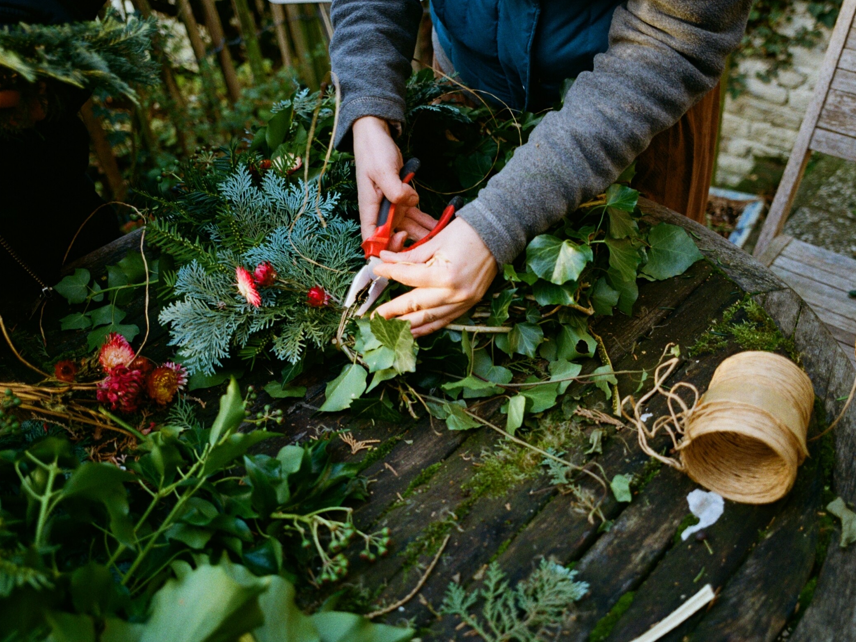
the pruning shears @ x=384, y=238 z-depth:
0.76 m
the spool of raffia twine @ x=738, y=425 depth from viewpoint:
0.58 m
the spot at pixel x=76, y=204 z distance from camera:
0.92 m
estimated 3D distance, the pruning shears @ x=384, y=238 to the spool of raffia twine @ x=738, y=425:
0.37 m
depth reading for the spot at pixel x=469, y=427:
0.70 m
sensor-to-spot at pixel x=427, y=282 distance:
0.72 m
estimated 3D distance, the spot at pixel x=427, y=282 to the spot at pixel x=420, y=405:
0.12 m
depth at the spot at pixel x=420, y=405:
0.73 m
